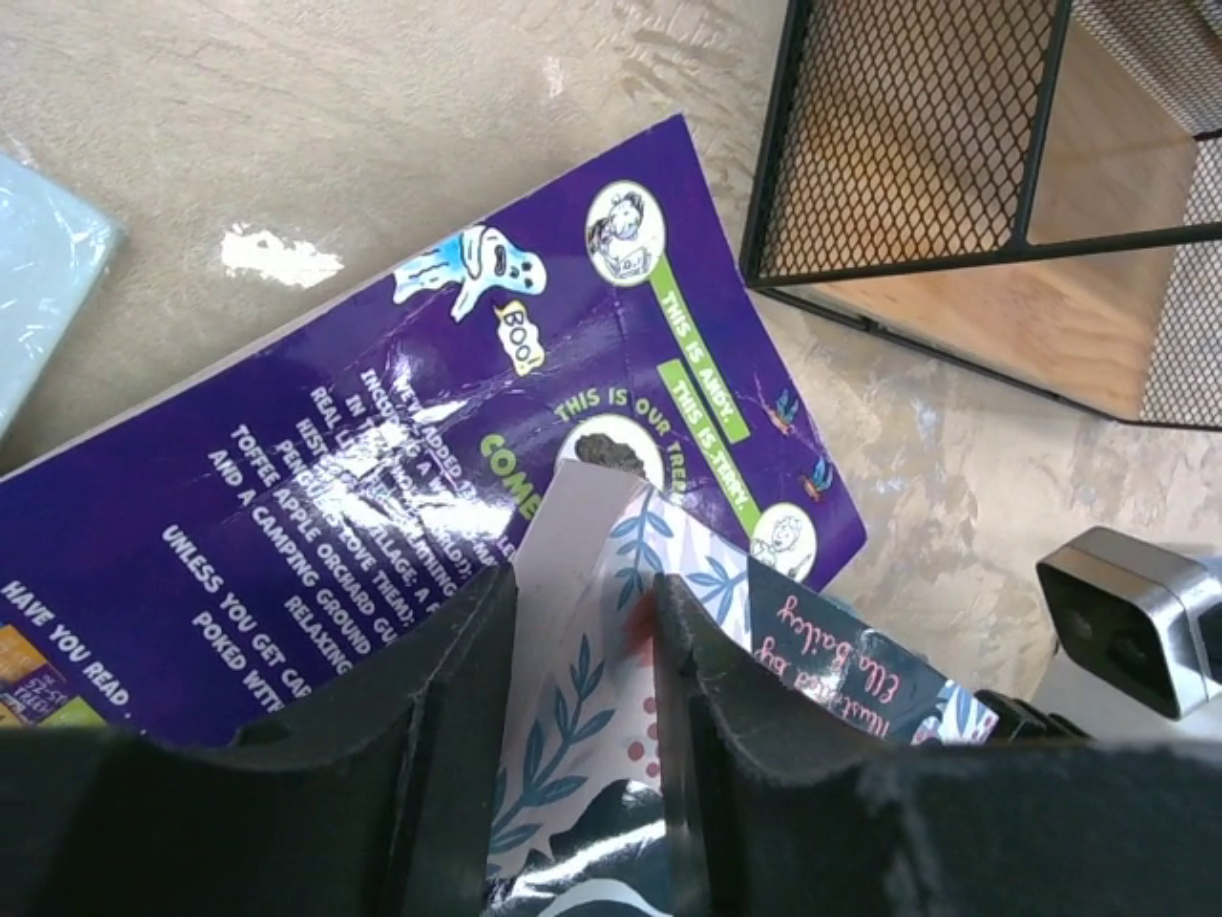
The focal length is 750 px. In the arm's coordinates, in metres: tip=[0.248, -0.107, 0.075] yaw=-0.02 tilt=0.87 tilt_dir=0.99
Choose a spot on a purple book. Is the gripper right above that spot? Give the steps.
Purple book: pixel (222, 549)
Where the gripper would land: (582, 587)
Gap right in the image ≈ -0.062 m
Gap up in the image ≈ 0.012 m
Image right, in the arm's axes = (cos(yaw), sin(yaw)) = (cos(-0.02), sin(-0.02)) = (1.000, -0.020)
Image up, in the arm's axes = (-sin(yaw), cos(yaw)) = (0.020, 1.000)
Move = gap right · image right + gap up · image up = -0.062 · (1.000, -0.020) + 0.012 · (0.020, 1.000) = (-0.062, 0.013) m
Target = tip + move = (0.248, -0.107) + (-0.062, 0.013) = (0.186, -0.094) m
Length of the move = √((-0.062)² + 0.013²) = 0.063 m
Lined up (within 0.02 m)? 0.063 ≥ 0.02, so no
